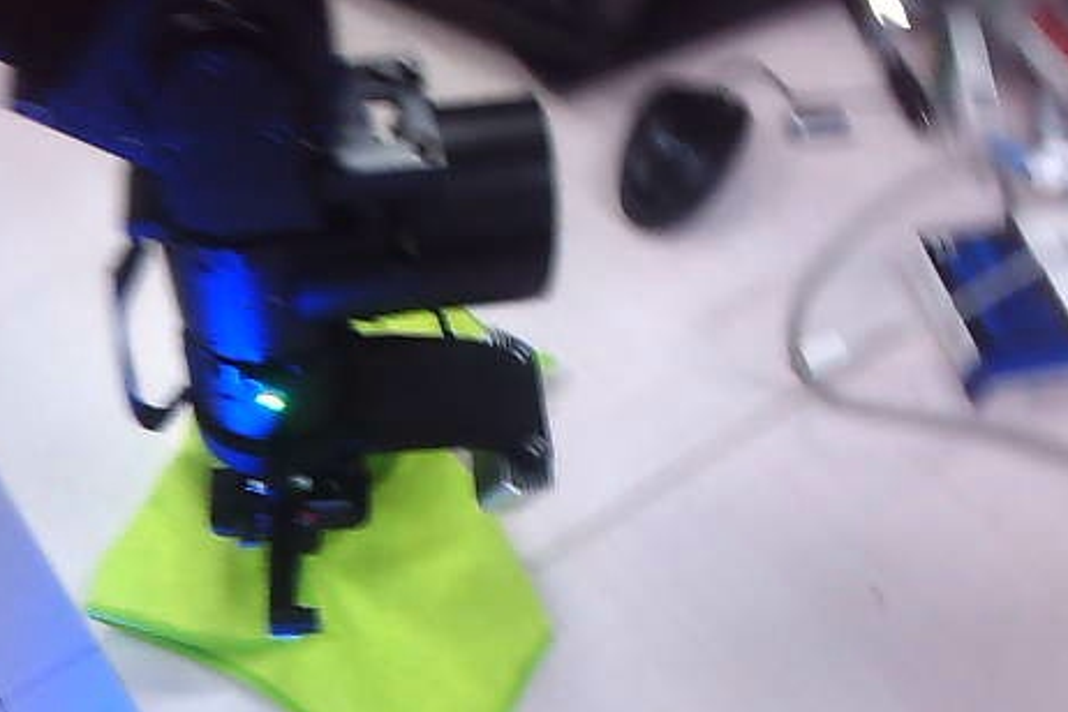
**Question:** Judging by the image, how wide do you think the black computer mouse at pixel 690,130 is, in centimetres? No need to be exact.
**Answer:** Best guess: 5 centimetres.

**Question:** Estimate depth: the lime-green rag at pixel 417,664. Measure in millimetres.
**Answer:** I'd estimate 439 millimetres.

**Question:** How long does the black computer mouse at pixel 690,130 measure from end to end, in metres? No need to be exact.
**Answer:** Looks like 0.09 metres.

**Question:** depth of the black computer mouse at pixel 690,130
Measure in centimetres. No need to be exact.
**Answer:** 56 centimetres, roughly.

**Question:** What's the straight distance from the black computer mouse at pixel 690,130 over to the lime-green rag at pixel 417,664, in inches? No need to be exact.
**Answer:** Looks like 13 inches.

